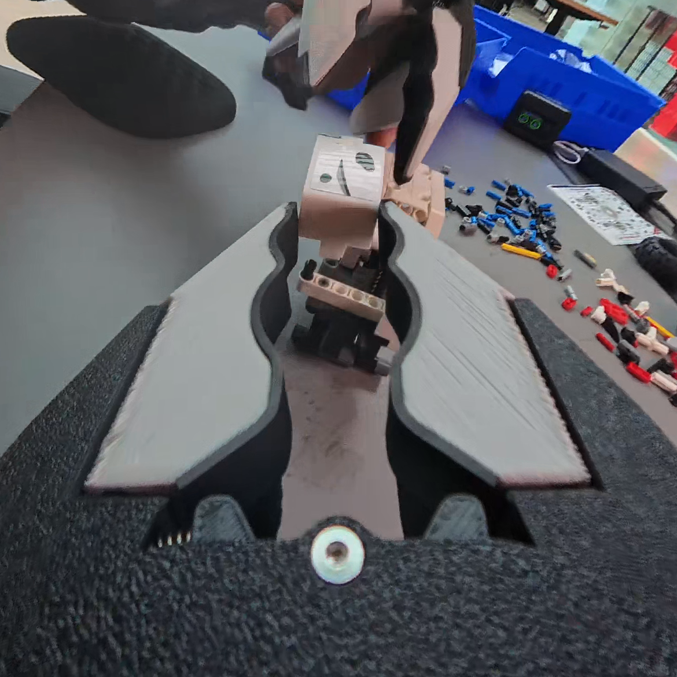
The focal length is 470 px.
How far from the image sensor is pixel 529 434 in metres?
0.073

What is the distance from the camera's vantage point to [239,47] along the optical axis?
1.640ft

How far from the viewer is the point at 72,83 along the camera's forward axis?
31.9 cm

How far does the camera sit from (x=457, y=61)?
0.675 feet

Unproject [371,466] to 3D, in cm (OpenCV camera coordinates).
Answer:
(1.6, 5.6, 23.1)

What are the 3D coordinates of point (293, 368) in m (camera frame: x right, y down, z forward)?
(-0.023, 0.013, 0.249)

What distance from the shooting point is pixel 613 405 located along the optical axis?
0.076 m

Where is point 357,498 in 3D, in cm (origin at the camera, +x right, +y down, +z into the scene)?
(0.9, 6.7, 21.9)

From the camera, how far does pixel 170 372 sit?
8.1 centimetres

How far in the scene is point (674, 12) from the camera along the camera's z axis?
4.031m

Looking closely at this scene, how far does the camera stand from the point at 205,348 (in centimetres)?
8.5

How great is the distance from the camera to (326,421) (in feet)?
0.775
